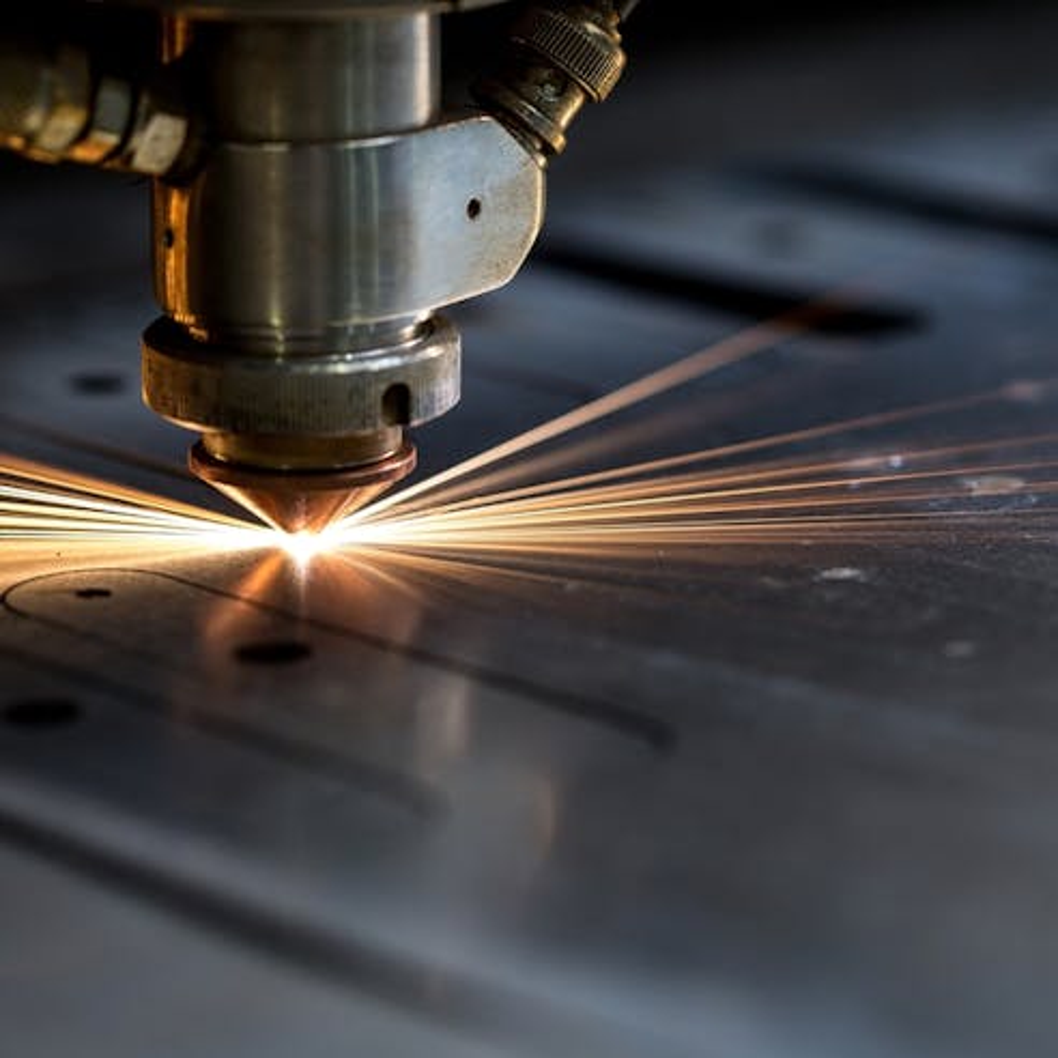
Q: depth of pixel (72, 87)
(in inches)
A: 16.2 in.
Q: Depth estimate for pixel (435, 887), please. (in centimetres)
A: 38.3 cm.
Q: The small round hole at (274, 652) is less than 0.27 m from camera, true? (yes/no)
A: No.
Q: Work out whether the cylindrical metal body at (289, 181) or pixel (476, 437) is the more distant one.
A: Pixel (476, 437).
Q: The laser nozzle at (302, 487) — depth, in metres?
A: 0.445 m.
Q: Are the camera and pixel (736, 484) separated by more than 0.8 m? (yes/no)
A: No.
